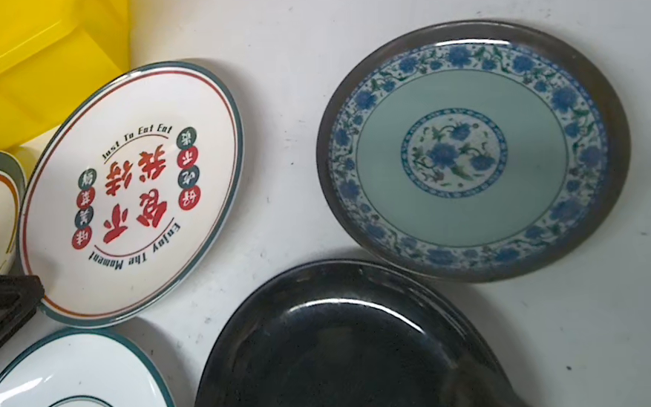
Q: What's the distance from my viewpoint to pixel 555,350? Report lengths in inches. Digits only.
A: 10.3
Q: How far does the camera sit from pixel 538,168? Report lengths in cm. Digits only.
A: 28.9
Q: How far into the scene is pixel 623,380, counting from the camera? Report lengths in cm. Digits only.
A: 25.2
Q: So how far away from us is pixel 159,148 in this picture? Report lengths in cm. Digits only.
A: 37.8
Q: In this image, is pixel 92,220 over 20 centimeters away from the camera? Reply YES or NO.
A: YES
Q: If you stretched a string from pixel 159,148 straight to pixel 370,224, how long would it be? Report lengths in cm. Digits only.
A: 17.9
